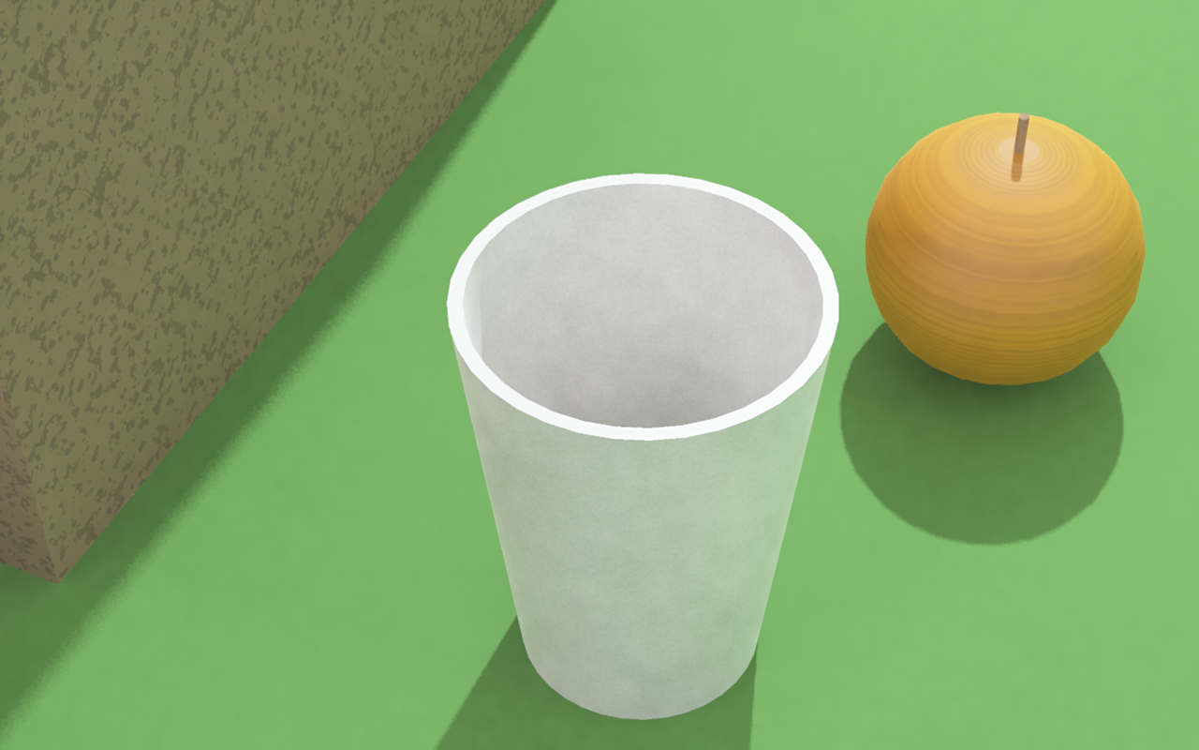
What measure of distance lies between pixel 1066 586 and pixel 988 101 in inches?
7.15

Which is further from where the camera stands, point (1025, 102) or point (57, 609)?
point (1025, 102)

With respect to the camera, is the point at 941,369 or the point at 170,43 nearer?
the point at 170,43

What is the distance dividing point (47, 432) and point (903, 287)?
0.663 feet

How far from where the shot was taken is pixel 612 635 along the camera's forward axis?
18.70 inches

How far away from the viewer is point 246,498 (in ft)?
1.798

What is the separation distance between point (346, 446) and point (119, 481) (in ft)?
0.182

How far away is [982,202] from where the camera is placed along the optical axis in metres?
0.533

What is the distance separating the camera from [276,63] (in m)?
0.550

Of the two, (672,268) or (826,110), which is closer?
(672,268)

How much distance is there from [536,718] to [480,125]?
21.0cm

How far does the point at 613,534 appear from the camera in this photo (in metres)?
0.446

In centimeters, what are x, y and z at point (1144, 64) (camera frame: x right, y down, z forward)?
(16.0, -9.1, 66.8)

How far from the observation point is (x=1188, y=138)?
0.643 meters

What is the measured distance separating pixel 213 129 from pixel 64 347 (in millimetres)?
66

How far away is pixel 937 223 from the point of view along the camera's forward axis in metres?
0.537

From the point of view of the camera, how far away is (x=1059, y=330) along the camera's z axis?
1.763ft

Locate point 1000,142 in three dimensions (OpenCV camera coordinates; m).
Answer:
(0.096, -0.055, 0.543)

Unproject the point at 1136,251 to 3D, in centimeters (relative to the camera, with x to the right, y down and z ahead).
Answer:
(12.8, -2.9, 54.4)

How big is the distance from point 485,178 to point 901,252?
5.48 inches

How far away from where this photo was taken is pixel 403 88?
0.619 metres

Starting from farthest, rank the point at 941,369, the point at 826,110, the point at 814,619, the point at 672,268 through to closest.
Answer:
the point at 826,110 > the point at 941,369 > the point at 814,619 > the point at 672,268

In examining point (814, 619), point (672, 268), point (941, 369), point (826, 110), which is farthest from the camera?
point (826, 110)
